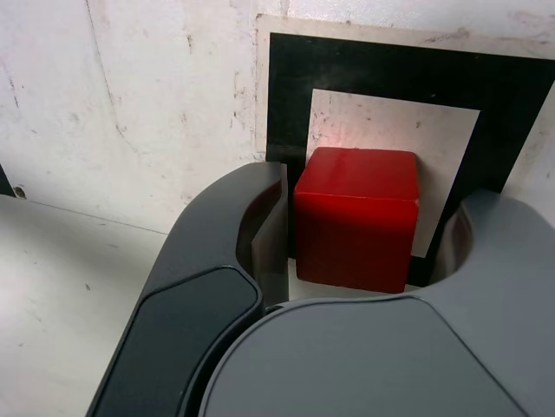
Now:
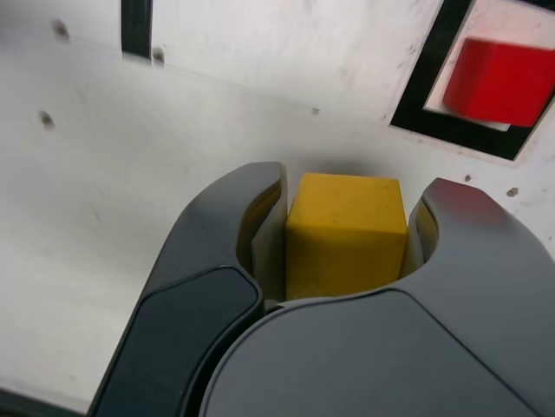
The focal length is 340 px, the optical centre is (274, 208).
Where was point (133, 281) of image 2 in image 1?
[99, 372]
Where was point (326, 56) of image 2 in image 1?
[169, 188]
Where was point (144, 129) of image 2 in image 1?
[50, 256]
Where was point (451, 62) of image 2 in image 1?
hidden
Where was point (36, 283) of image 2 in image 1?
[34, 365]
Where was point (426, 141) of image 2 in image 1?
hidden
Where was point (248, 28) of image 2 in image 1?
[88, 168]
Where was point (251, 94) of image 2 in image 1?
[118, 226]
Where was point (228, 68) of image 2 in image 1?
[88, 204]
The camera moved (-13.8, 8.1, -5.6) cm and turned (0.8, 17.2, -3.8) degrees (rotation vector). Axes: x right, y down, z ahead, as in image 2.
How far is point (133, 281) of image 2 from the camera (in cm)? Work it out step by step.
Match in image 1: (99, 372)
Lens distortion: small
Without the rotation = (99, 372) rotated by (-0.8, -17.2, 3.8) degrees = (-77, 401)
Parallax in x = -77 - 133 = -210 px
Pixels from centre = -77 - 274 = -351 px
Depth = (focal length * move right - pixels from centre * move ahead) / parallax = (340 * (-13.8) - (-351) * (-5.6)) / (-210) = (-4692 - 1965.6) / (-210) = -6657.6 / (-210) = 31.7 cm
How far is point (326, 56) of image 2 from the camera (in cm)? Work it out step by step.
Match in image 1: (169, 188)
Lens distortion: small
Without the rotation = (169, 188) rotated by (-0.8, -17.2, 3.8) degrees = (44, 178)
Parallax in x = 44 - 326 = -282 px
Pixels from centre = 44 - 274 = -230 px
Depth = (focal length * move right - pixels from centre * move ahead) / parallax = (340 * (-13.8) - (-230) * (-5.6)) / (-282) = (-4692 - 1288) / (-282) = -5980 / (-282) = 21.2 cm
